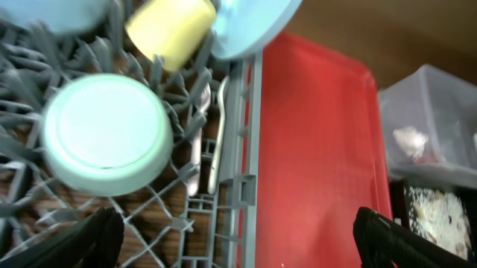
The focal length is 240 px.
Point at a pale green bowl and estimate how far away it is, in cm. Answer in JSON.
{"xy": [104, 134], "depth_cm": 20.0}
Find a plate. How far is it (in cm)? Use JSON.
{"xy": [253, 27], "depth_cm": 27.6}
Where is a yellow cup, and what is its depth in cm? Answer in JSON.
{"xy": [171, 30], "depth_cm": 25.6}
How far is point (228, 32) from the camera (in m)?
0.325
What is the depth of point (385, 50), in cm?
58.4
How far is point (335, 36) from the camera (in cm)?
52.1
